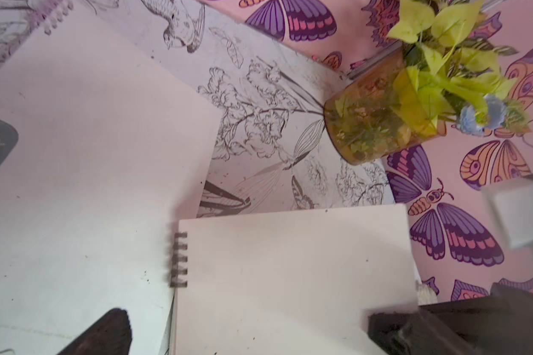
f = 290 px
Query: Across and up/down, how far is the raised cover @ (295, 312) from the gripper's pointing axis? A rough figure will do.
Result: 2 cm to the right, then 10 cm down
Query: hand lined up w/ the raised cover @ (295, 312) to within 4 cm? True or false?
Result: false
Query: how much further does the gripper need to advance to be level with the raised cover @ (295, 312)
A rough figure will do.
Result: 8 cm
